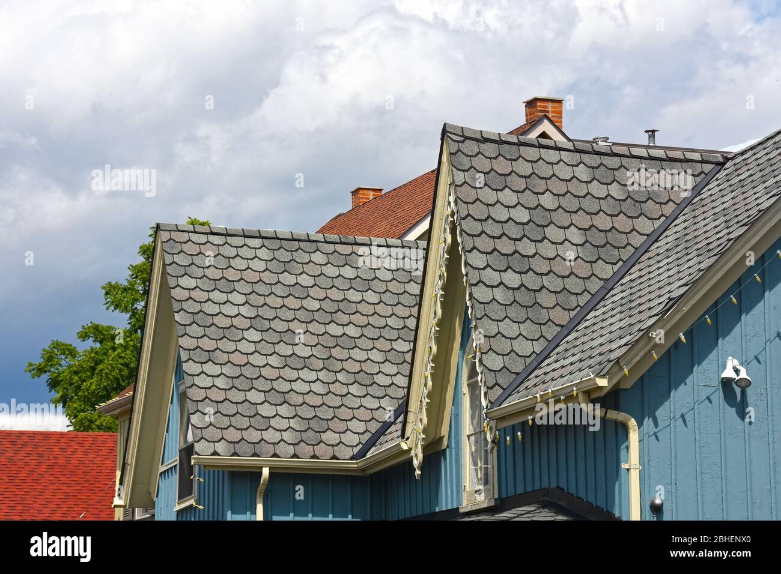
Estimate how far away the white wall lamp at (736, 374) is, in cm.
976.6
